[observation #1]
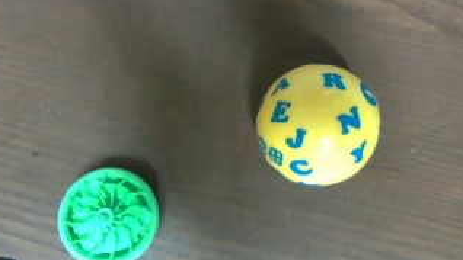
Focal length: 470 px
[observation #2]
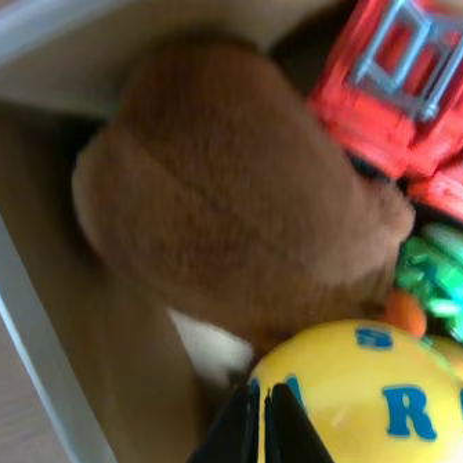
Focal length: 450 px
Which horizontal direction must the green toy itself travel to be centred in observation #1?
Right
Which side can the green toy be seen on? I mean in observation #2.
Right
